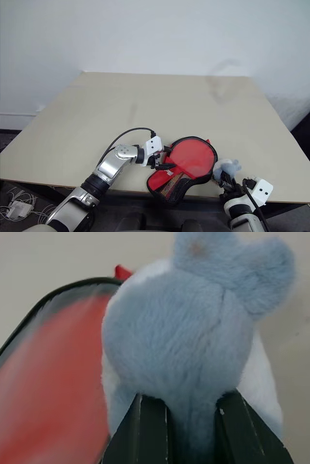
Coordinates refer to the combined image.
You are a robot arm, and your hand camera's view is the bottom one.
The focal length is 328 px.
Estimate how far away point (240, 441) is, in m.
0.066
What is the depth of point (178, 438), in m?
0.075
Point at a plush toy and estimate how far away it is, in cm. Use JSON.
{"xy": [188, 339], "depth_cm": 7.7}
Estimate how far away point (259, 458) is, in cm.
6.3
